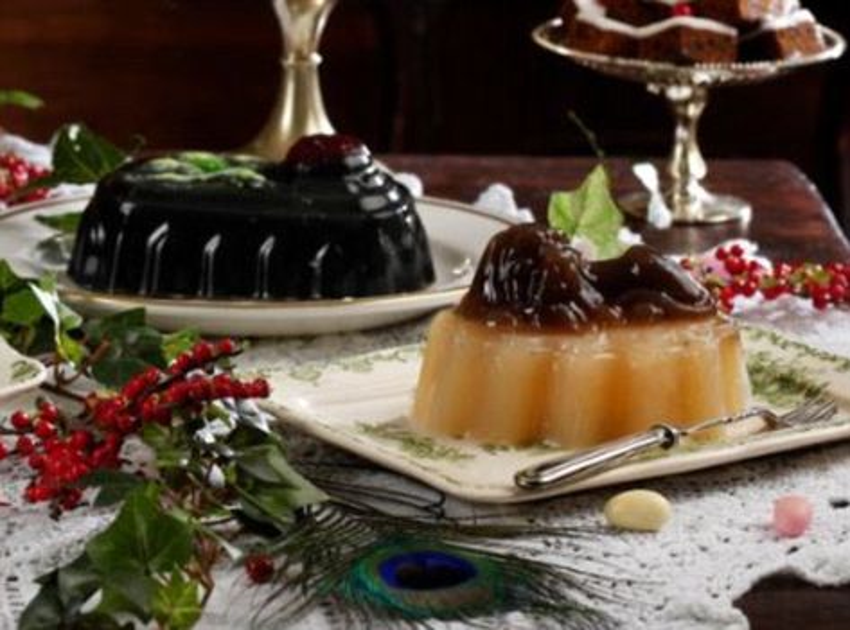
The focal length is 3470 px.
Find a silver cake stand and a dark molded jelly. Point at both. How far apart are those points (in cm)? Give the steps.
Silver cake stand: pixel (687, 115), depth ≈ 251.0 cm
Dark molded jelly: pixel (252, 227), depth ≈ 206.2 cm
Difference across the image ≈ 30.7 cm
Depth difference = 251.0 - 206.2 = 44.8 cm
Distance = √(difference across the image² + depth difference²) = √(30.7² + 44.8²) = 54.3 cm
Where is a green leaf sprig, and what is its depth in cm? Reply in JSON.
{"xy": [590, 214], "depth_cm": 209.3}
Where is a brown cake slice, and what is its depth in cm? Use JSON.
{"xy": [689, 42], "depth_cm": 245.4}
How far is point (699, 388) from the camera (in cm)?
182.3
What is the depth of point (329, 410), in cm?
184.5
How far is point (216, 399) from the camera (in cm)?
170.9
